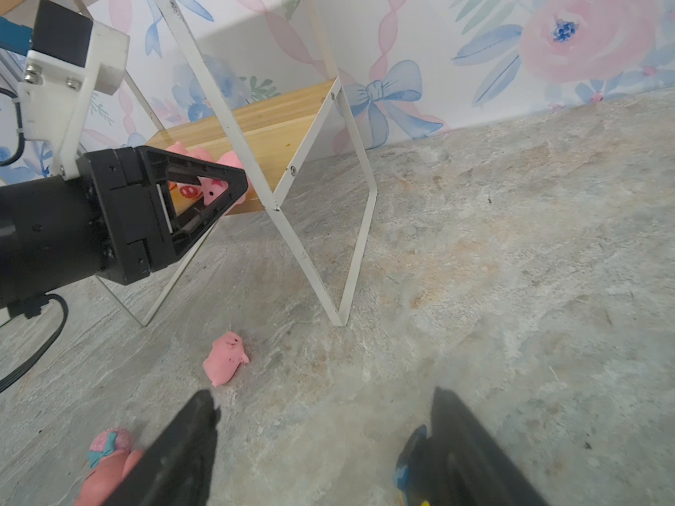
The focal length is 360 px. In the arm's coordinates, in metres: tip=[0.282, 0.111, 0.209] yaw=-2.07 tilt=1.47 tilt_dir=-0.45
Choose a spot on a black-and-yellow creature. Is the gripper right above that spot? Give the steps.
Black-and-yellow creature: at (415, 474)
Where the gripper would land: below the picture
Offset right in the picture ≈ -0.007 m
Offset up in the picture ≈ 0.046 m
Picture right, in the arm's axes = (cos(yaw), sin(yaw)) = (cos(-2.07), sin(-2.07)) = (-0.479, -0.878)
Picture up, in the arm's axes = (-sin(yaw), cos(yaw)) = (0.878, -0.479)
Move = offset right × picture right + offset up × picture up = -0.007 × (-0.479, -0.878) + 0.046 × (0.878, -0.479) = (0.044, -0.016) m
Goal = tip + move = (0.282, 0.111) + (0.044, -0.016) = (0.326, 0.095) m
Length of the move = √(0.044² + (-0.016)²) = 0.047 m
Lined up (within 0.02 m)? 0.047 ≥ 0.02, so no
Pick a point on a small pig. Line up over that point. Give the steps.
Small pig: at (225, 358)
Where the gripper would land: below the picture
Offset right in the picture ≈ -0.177 m
Offset up in the picture ≈ 0.169 m
Picture right, in the arm's axes = (cos(yaw), sin(yaw)) = (cos(-2.07), sin(-2.07)) = (-0.479, -0.878)
Picture up, in the arm's axes = (-sin(yaw), cos(yaw)) = (0.878, -0.479)
Move = offset right × picture right + offset up × picture up = -0.177 × (-0.479, -0.878) + 0.169 × (0.878, -0.479) = (0.233, 0.074) m
Goal = tip + move = (0.282, 0.111) + (0.233, 0.074) = (0.515, 0.185) m
Length of the move = √(0.233² + 0.074²) = 0.244 m
Already lined up (within 0.02 m)? 0.244 ≥ 0.02, so no
